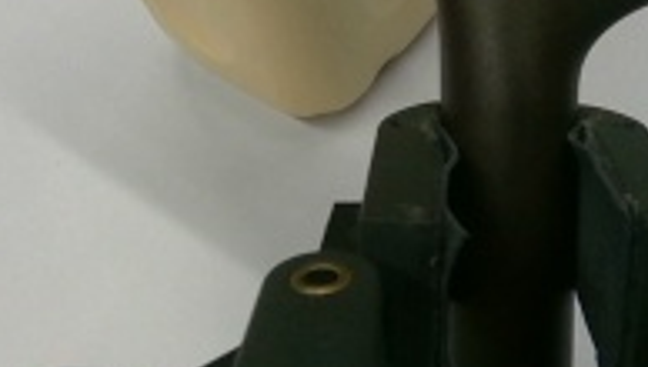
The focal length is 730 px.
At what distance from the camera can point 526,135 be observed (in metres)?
0.07

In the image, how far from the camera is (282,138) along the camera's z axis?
239 millimetres

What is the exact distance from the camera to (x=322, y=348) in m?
0.06

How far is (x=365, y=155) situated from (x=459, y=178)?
0.15 m

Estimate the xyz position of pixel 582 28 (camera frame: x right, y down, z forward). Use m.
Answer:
(0.027, -0.016, 0.071)

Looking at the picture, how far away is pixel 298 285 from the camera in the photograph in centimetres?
6.8

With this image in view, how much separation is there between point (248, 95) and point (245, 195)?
38mm

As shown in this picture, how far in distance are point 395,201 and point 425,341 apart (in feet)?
0.05

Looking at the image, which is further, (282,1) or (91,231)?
(91,231)

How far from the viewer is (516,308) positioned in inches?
3.19

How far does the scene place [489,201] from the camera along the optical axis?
79 millimetres

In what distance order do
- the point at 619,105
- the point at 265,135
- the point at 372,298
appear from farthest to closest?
the point at 265,135 > the point at 619,105 > the point at 372,298

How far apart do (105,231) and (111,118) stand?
4.2 centimetres

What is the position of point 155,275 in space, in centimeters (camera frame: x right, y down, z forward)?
(-4.8, 2.6, 22.5)

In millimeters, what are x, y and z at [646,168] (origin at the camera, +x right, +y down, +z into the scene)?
(33, -1, 71)

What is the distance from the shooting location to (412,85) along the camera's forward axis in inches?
9.34

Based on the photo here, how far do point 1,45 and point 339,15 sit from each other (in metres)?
0.15

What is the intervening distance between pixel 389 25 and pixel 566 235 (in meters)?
0.15

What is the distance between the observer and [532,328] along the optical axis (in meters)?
0.08

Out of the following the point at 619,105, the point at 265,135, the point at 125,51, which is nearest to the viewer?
the point at 619,105

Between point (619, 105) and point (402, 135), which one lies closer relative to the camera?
point (402, 135)

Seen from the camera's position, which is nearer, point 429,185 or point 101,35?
point 429,185

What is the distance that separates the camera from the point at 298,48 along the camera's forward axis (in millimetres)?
199
